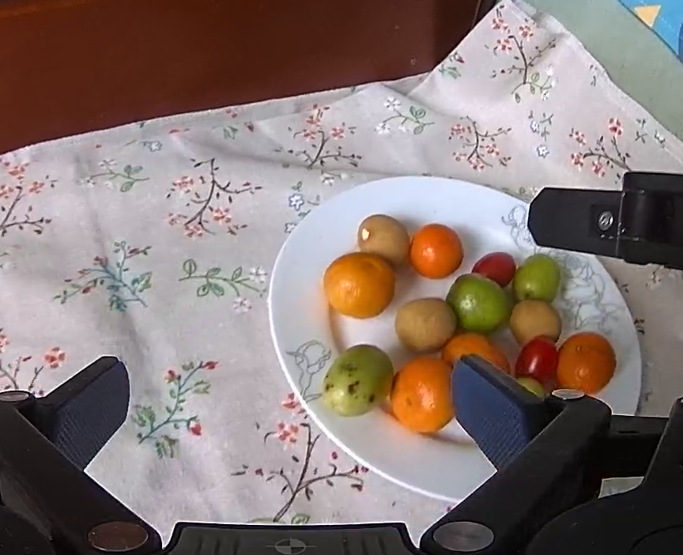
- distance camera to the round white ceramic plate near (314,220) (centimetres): 32.3
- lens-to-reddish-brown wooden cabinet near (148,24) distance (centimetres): 30.7
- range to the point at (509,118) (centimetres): 42.4
